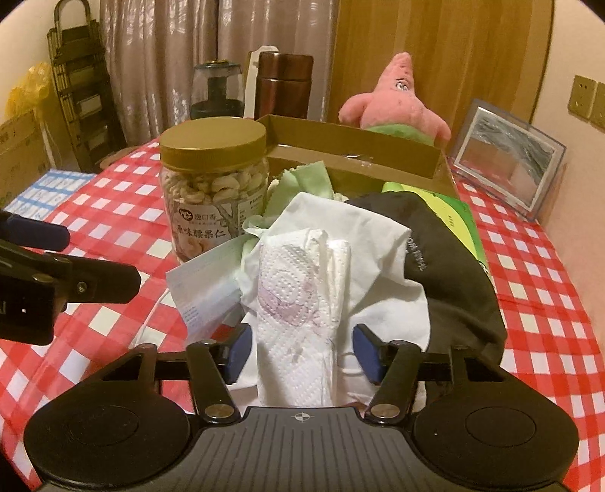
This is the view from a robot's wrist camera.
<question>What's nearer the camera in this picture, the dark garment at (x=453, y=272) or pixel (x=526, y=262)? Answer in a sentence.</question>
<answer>Between the dark garment at (x=453, y=272) and pixel (x=526, y=262), the one more in the foreground is the dark garment at (x=453, y=272).</answer>
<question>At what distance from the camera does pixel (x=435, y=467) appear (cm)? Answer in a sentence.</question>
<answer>From where the picture was taken, pixel (x=435, y=467) is about 3.7 cm away.</answer>
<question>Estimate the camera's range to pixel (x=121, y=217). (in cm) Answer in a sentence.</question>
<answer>Seen from the camera, pixel (x=121, y=217) lies at a depth of 32.4 cm.</answer>
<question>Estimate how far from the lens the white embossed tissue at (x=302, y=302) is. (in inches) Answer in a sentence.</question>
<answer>The range from the camera to the white embossed tissue at (x=302, y=302) is 6.3 in.</answer>
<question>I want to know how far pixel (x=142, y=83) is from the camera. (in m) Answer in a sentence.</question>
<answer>The distance from the camera to pixel (x=142, y=83) is 1.403 m.</answer>
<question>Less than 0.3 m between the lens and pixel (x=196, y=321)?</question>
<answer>yes</answer>
